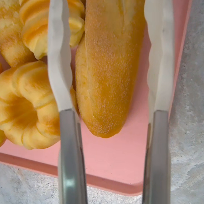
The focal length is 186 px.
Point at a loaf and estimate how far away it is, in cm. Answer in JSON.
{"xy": [109, 50], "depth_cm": 17.0}
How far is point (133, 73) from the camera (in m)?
0.185
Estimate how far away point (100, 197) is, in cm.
24.2
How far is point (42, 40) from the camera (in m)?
0.173
